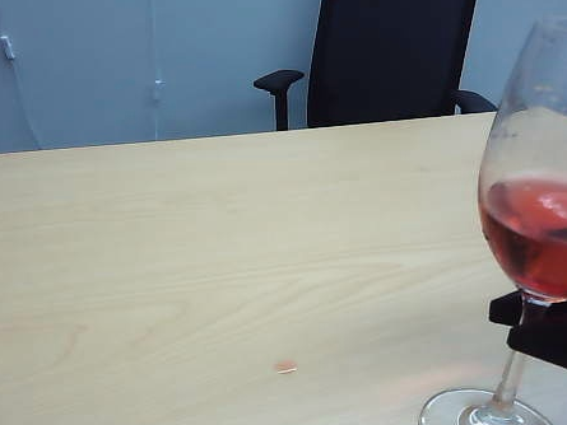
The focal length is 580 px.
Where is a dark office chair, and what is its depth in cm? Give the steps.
Pixel: (391, 51)
Edges: (312, 57), (465, 44)
Size in the image = √((465 - 312)² + (57 - 44)²) = 154 px
Real size ≈ 46.9 cm
Distance = focal length · real size / size in the image = 580 · 46.9 / 154 = 176.6 cm
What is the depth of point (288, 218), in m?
0.539
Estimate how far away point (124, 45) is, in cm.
174.4
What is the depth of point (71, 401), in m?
0.319
